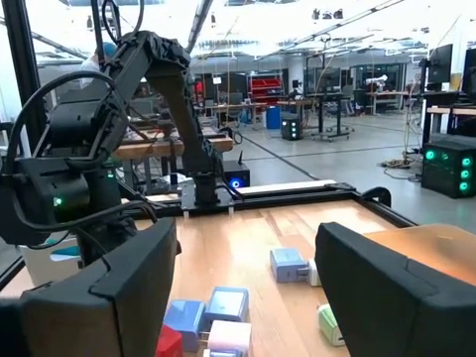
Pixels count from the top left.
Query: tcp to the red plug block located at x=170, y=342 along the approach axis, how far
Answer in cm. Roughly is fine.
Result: 14 centimetres
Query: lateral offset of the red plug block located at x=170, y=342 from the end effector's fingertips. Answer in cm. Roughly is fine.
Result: Left by 6 centimetres
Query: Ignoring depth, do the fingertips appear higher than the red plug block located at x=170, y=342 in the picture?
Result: Yes
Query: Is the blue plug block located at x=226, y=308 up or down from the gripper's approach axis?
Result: Down
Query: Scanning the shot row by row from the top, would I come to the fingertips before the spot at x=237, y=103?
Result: No
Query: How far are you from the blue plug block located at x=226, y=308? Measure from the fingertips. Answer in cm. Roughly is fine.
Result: 31 centimetres
